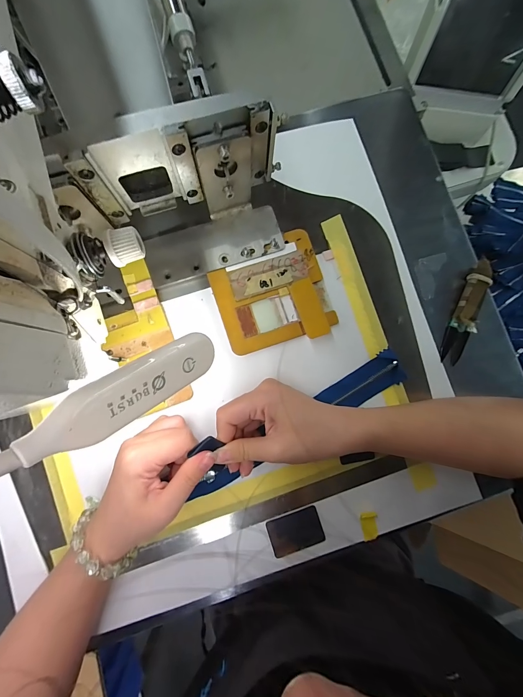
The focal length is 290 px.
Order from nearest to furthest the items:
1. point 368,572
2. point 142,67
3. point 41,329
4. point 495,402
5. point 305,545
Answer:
point 41,329, point 142,67, point 495,402, point 305,545, point 368,572

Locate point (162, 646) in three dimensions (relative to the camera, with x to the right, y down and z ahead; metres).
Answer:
(-0.245, 0.741, 0.722)

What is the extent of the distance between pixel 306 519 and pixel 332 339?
0.181m

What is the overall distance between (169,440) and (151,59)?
0.972ft

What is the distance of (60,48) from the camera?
0.774 feet

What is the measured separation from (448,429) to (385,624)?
0.544 feet

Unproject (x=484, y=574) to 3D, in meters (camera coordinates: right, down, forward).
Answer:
(0.436, 0.442, 0.567)

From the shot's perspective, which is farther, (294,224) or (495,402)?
(294,224)

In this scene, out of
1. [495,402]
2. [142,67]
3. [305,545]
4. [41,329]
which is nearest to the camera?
[41,329]

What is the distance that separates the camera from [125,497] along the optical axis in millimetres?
212

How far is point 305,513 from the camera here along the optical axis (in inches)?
11.30

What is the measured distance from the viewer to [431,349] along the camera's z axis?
0.310 meters

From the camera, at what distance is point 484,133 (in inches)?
18.13

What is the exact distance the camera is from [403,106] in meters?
0.344

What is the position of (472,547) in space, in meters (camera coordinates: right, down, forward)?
(0.427, 0.402, 0.587)

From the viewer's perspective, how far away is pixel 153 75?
8.94 inches

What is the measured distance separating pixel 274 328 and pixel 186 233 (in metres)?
0.133

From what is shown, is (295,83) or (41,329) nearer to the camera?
(41,329)

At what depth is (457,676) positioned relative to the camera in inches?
7.28

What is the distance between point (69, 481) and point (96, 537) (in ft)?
0.278

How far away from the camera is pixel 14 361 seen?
0.095 m

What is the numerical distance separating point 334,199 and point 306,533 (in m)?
0.349
